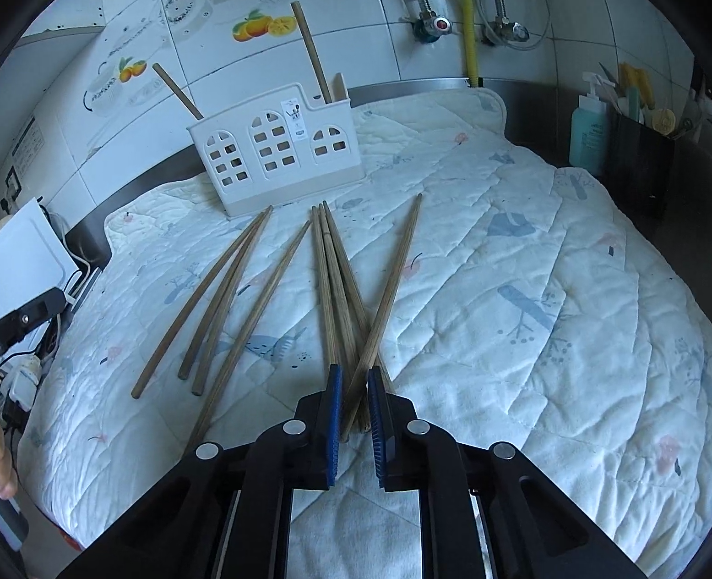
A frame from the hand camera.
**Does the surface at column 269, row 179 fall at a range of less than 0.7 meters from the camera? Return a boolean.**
true

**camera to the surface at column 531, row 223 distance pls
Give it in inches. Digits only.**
8.0

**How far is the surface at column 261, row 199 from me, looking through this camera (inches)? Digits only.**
13.0

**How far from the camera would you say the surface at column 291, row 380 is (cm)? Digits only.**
15.0

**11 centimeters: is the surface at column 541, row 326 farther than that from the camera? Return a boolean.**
true

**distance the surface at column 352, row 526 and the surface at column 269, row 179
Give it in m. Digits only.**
0.340

